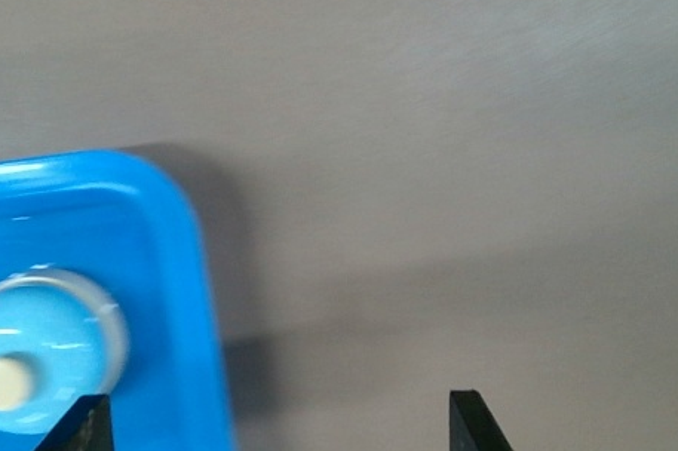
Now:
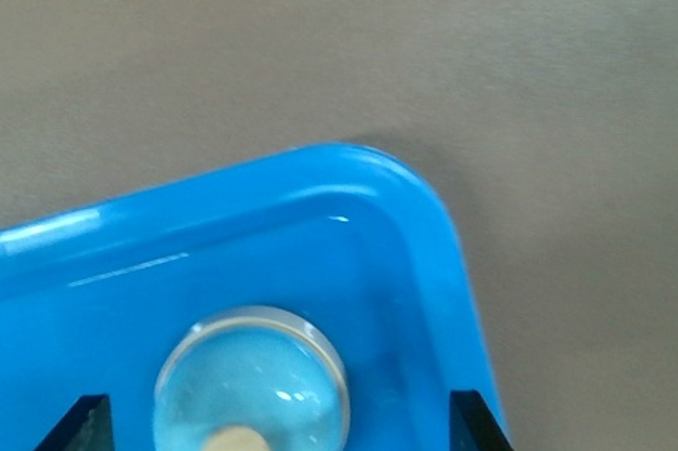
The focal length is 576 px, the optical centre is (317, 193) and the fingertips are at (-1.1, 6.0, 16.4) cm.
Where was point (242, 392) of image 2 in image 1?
[22, 334]
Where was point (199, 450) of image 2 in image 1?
out of view
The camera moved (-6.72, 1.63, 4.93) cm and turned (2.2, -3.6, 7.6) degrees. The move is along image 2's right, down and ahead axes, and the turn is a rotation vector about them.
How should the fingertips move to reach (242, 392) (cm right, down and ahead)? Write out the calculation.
In image 1: (22, 334)
Lens distortion: small
Without the rotation = (22, 334) rotated by (-2.2, 3.6, -7.6) degrees = (85, 388)
Parallax in x = 85 - 242 = -157 px
Pixels from centre = 85 - 317 = -232 px
Depth = (focal length * move right - pixels from centre * move ahead) / parallax = (576 * (-6.72) - (-232) * 4.93) / (-157) = (-3870.72 - (-1143.76)) / (-157) = -2726.96 / (-157) = 17.4 cm
Right of the camera = (x - centre x) * depth / focal length = (242 - 317) * 17.4 / 576 = -2.3 cm
Down from the camera = (y - centre y) * depth / focal length = (392 - 193) * 17.4 / 576 = 6.0 cm
From the fingertips = (right, down, depth) - fingertips = (-2.3, 6.0, 17.4) - (-1.1, 6.0, 16.4) = (-1.2, 0.0, 1.0) cm
Between the fingers? maybe
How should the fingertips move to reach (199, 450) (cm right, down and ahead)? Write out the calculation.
In image 1: out of view, so can't triangulate
Depth by eye ~ 16.4 cm
Right of the camera = (x - centre x) * depth / focal length = (199 - 317) * 16.4 / 576 = -3.4 cm
Down from the camera = (y - centre y) * depth / focal length = (450 - 193) * 16.4 / 576 = 7.3 cm
From the fingertips = (right, down, depth) - fingertips = (-3.4, 7.3, 16.4) - (-1.1, 6.0, 16.4) = (-2.3, 1.3, 0.0) cm
Between the fingers? maybe
